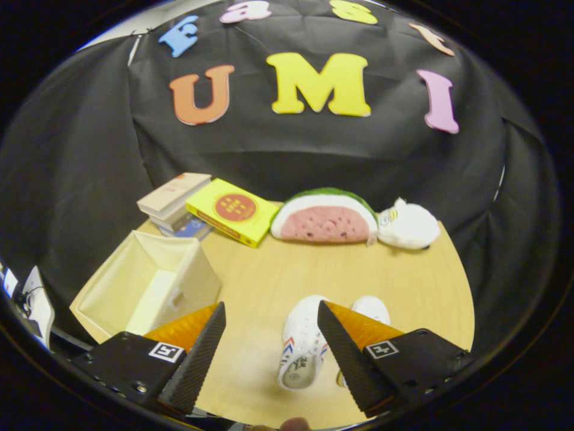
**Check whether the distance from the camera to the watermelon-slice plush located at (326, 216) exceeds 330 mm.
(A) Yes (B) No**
(A)

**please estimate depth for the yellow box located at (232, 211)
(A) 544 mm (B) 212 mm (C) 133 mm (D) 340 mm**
(A)

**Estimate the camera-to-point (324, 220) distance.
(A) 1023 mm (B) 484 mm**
(B)

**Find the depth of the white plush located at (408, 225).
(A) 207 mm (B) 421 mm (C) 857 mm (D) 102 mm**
(B)

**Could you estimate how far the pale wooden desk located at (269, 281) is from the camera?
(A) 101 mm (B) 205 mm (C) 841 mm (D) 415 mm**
(D)

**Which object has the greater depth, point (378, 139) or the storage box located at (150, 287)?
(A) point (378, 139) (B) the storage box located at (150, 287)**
(A)

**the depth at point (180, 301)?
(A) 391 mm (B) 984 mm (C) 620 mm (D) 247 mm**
(D)

